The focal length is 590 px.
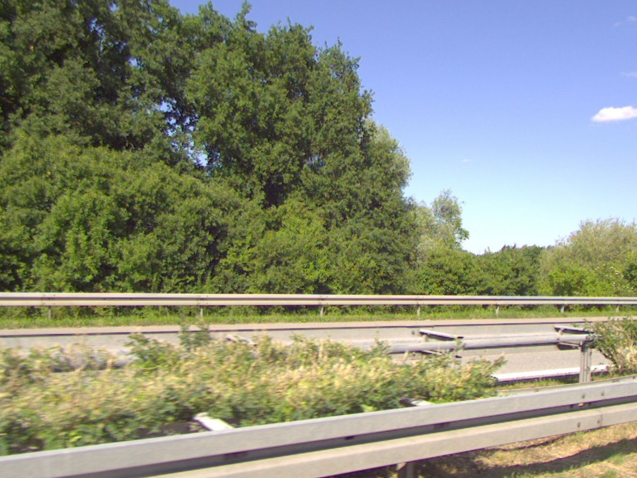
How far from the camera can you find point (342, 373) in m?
3.47

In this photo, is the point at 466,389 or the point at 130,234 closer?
the point at 466,389

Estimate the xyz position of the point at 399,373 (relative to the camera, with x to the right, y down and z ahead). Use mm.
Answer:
(465, 739, 3345)

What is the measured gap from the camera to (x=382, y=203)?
31043mm

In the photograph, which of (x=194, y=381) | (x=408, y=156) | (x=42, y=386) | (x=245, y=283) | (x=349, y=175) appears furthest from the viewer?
(x=408, y=156)

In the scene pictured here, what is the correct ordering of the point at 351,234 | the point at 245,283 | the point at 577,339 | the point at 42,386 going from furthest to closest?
the point at 351,234 → the point at 245,283 → the point at 577,339 → the point at 42,386

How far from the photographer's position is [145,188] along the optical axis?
18355 millimetres

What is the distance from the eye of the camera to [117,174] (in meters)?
18.1

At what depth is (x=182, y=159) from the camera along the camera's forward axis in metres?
24.8

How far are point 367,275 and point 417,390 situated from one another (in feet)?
57.2

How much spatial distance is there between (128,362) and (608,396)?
3427mm

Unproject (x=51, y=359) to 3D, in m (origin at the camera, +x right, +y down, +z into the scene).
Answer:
(-1.60, 0.69, 3.42)

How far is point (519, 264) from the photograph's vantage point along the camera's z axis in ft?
93.1

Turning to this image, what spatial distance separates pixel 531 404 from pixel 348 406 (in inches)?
55.6

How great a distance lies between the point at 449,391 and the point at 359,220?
19.4 meters

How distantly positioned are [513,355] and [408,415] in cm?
645

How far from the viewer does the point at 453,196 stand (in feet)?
143

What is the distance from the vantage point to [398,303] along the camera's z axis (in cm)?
2312

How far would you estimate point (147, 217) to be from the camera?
1864 cm

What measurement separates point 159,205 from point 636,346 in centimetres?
1542

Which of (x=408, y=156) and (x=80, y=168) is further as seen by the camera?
(x=408, y=156)

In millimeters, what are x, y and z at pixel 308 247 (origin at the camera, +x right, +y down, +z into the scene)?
(-361, 312, 20615)

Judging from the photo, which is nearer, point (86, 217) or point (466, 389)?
point (466, 389)
